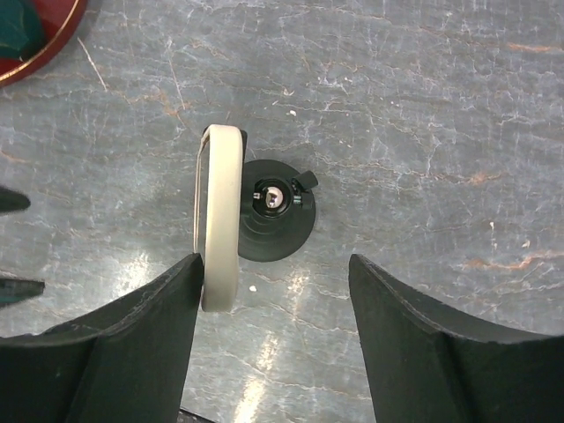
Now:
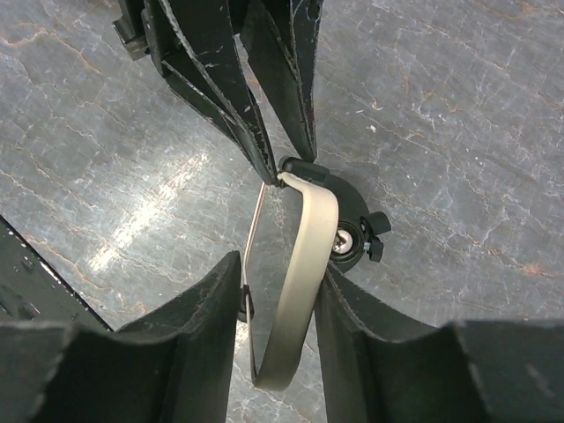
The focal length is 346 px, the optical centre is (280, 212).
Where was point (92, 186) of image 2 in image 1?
[61, 266]
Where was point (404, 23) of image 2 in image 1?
[281, 11]
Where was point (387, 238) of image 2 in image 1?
[345, 202]
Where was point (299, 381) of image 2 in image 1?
[321, 361]
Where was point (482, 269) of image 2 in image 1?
[437, 195]
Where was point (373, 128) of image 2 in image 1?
[292, 112]
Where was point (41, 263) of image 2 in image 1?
hidden
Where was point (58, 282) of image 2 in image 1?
hidden
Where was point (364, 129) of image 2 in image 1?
[285, 116]
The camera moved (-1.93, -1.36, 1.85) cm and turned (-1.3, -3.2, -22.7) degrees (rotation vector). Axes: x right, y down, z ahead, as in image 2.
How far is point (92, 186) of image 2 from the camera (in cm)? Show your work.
Match in image 1: (61, 266)
Lens distortion: small
Corrected for the turn = (61, 266) rotated by (1.3, 3.2, 22.7) degrees = (85, 175)
Disparity in y = 175 - 186 = -11 px
Pixels from centre = 175 - 212 = -37 px
Depth = (focal length * move down - pixels from centre * move ahead) / disparity = (346 * (-1.36) - (-37) * 1.85) / (-11) = (-470.56 - (-68.45)) / (-11) = -402.11 / (-11) = 36.6 cm
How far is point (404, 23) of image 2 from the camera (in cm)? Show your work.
Match in image 1: (281, 11)
Lens distortion: small
Corrected for the turn = (281, 11) rotated by (1.3, 3.2, 22.7) degrees = (381, 19)
Disparity in x = 381 - 404 = -23 px
Pixels from centre = 381 - 280 = 101 px
Depth = (focal length * move right - pixels from centre * move ahead) / disparity = (346 * (-1.93) - 101 * 1.85) / (-23) = (-667.78 - 186.85) / (-23) = -854.63 / (-23) = 37.2 cm
